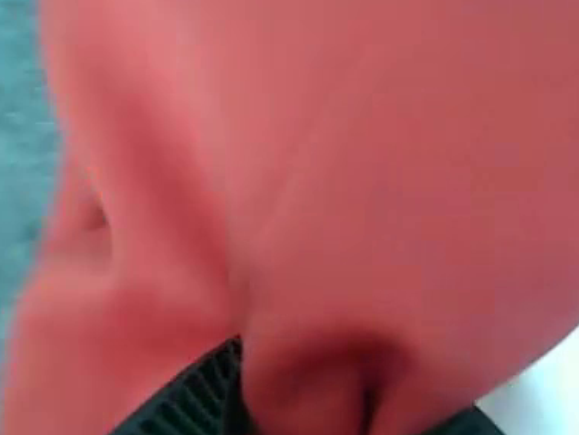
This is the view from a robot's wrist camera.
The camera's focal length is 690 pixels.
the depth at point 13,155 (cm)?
21.3 cm
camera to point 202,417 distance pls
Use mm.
105 mm
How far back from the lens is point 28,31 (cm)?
20.9 cm
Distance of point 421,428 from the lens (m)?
0.106 m
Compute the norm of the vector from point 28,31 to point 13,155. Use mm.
36 mm
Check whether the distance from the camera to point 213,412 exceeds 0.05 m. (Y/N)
Y
